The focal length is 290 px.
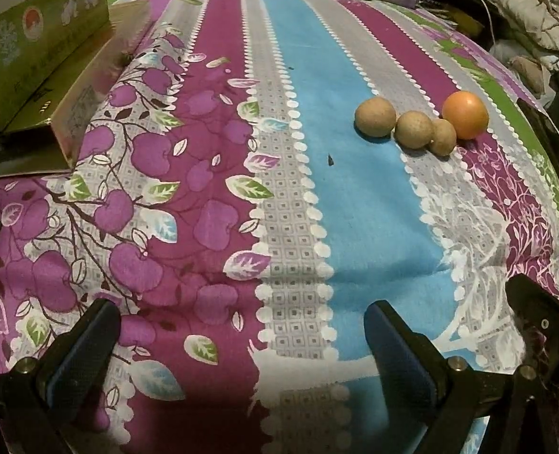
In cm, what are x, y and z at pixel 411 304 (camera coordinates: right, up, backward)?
(5.5, -3.2, -11.0)

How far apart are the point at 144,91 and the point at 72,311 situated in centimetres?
12.3

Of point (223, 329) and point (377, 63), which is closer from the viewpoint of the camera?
point (223, 329)

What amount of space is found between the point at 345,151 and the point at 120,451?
6.56 inches

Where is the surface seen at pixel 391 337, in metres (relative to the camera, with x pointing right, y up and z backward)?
(0.037, -0.036, -0.085)

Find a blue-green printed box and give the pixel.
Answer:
(7, 12)

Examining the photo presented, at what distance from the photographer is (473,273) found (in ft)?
0.40

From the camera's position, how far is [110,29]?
15.7 centimetres

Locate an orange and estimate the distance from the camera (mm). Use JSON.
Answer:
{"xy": [465, 114], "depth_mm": 167}

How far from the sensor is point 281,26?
9.88 inches

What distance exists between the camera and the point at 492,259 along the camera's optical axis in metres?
0.13

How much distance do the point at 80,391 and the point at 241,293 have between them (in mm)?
66

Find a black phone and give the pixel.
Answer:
(554,155)

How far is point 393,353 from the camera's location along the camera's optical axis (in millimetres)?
83

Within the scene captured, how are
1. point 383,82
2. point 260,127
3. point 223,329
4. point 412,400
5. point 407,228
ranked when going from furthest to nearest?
1. point 383,82
2. point 260,127
3. point 407,228
4. point 223,329
5. point 412,400

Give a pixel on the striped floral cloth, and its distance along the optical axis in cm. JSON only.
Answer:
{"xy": [293, 93], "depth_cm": 17.4}

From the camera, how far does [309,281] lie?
0.11 meters

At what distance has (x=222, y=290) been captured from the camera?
4.04 inches

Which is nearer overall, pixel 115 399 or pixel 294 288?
pixel 115 399

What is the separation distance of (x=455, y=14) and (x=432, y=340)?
1.45m

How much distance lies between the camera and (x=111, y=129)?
0.12 m
